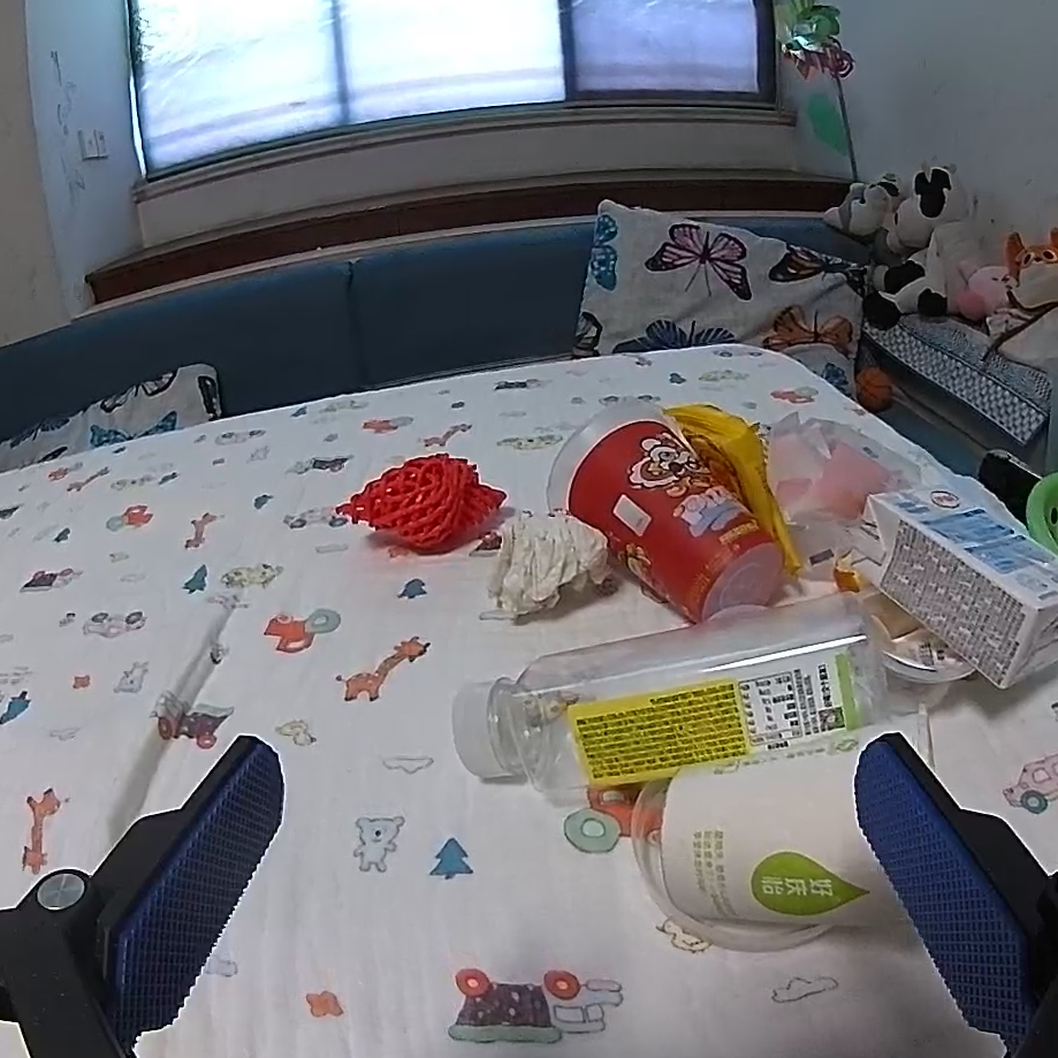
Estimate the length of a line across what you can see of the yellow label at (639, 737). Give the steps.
True size ≈ 5.9 cm
Edge pixels: (577, 748), (743, 721)
Size in pixels = √((743 - 577)² + (748 - 721)²) = 168 px
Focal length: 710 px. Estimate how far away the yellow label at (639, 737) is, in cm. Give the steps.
Distance from the camera = focal length × true size / size in pixels = 710 × 5.9 / 168 = 24.9 cm
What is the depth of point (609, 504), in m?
0.366
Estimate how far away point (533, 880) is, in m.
0.243
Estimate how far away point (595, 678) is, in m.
0.251
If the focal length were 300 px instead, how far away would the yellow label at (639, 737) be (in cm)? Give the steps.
Distance from the camera = focal length × true size / size in pixels = 300 × 5.9 / 168 = 10.5 cm
